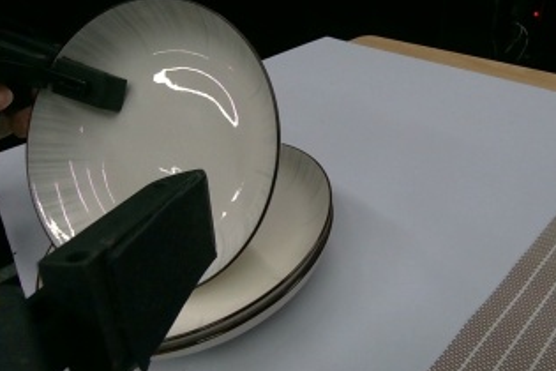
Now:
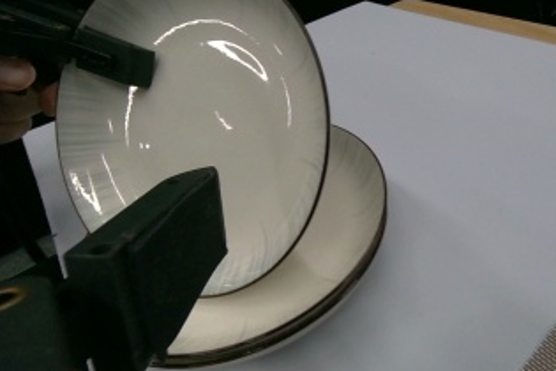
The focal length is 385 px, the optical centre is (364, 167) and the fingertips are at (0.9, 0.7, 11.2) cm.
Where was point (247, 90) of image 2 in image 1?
[208, 114]
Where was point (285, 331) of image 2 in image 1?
[237, 318]
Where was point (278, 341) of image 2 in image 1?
[230, 329]
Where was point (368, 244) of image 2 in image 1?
[314, 242]
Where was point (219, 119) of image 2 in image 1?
[182, 138]
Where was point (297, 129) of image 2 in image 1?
[251, 145]
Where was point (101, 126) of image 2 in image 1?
[71, 145]
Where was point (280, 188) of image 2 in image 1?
[234, 195]
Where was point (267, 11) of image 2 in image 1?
[229, 48]
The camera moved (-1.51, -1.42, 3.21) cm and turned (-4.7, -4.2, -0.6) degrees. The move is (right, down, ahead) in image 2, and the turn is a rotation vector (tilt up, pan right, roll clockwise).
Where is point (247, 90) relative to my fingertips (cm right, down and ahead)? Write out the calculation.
Same point in image 1: (208, 114)
Lens distortion: small
Corrected for the turn = (208, 114) rotated by (4.7, 4.2, 0.6) degrees = (239, 82)
Shift in x = 239 - 247 = -8 px, too small to triangulate
Depth ≈ 21.5 cm
Right of the camera = (x - centre x) × depth / focal length = (247 - 364) × 21.5 / 385 = -6.5 cm
Down from the camera = (y - centre y) × depth / focal length = (90 - 167) × 21.5 / 385 = -4.3 cm
Offset = (right, down, depth) - fingertips = (-6.5, -4.3, 21.5) - (0.9, 0.7, 11.2) = (-7.4, -5.0, 10.3) cm
Would the fingertips close on that exact spot? no
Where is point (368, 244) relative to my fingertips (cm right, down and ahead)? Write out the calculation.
Same point in image 1: (314, 242)
Lens distortion: small
Corrected for the turn = (314, 242) rotated by (4.7, 4.2, 0.6) degrees = (342, 209)
Shift in y = 209 - 244 = -35 px
Pixels from centre = 209 - 167 = 42 px
Depth = (focal length × move down - pixels from centre × move ahead) / shift = (385 × (-1.42) - 42 × 3.21) / (-35) = (-546.7 - 134.82) / (-35) = -681.52 / (-35) = 19.5 cm
Right of the camera = (x - centre x) × depth / focal length = (368 - 364) × 19.5 / 385 = 0.2 cm
Down from the camera = (y - centre y) × depth / focal length = (244 - 167) × 19.5 / 385 = 3.9 cm
Offset = (right, down, depth) - fingertips = (0.2, 3.9, 19.5) - (0.9, 0.7, 11.2) = (-0.7, 3.2, 8.3) cm
Would the fingertips close on that exact spot? no
